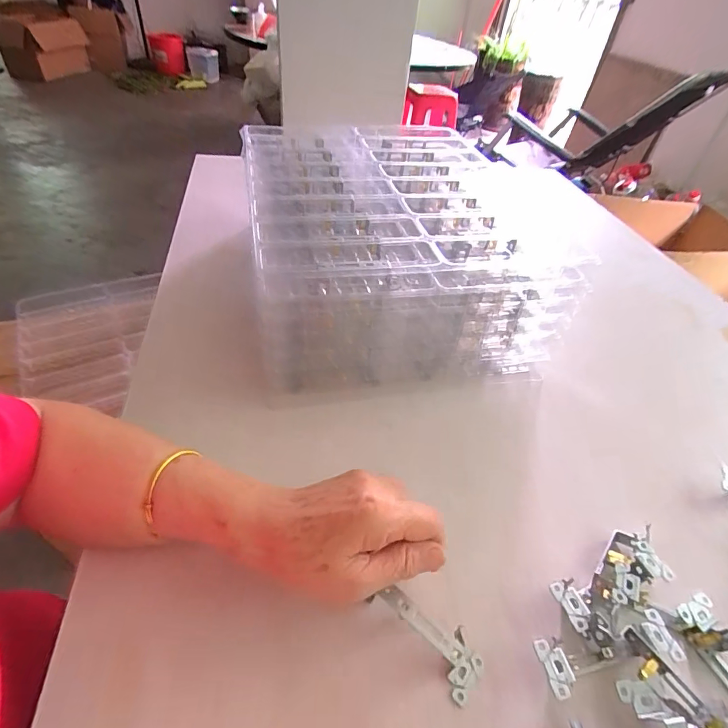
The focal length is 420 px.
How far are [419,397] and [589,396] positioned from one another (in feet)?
0.738

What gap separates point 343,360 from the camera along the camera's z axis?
0.459 m

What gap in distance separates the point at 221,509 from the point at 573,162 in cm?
271.8

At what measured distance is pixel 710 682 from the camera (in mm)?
302

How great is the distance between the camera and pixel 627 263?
0.728m

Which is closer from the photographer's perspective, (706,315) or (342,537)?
(342,537)

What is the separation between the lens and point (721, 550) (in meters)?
0.383

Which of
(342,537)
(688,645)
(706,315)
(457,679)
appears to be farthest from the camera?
(706,315)

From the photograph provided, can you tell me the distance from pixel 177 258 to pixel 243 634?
0.597 m

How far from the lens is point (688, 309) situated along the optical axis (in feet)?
2.235

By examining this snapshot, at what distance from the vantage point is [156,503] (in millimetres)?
295

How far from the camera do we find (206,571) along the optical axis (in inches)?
12.29

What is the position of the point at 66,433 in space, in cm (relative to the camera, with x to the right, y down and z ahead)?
(-22.8, 5.3, 31.9)

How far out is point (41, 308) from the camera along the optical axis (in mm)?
886

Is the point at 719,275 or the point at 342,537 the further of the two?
the point at 719,275

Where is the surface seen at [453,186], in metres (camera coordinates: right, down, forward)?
(0.124, -0.244, 0.572)

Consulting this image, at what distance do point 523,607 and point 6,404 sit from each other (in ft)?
1.392

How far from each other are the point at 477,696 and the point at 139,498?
275mm

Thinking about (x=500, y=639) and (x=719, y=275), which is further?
(x=719, y=275)

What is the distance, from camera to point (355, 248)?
436mm

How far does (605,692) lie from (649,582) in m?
0.092

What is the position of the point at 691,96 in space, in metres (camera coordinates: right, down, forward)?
(1.502, -1.226, 1.906)

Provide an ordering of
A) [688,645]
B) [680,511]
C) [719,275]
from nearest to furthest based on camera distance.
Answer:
[688,645]
[680,511]
[719,275]
